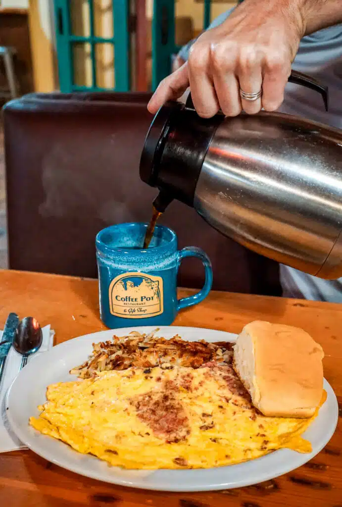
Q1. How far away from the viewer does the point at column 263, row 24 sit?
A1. approx. 0.665 meters

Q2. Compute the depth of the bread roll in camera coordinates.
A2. approx. 0.641 meters

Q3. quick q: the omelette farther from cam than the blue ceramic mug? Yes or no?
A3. no

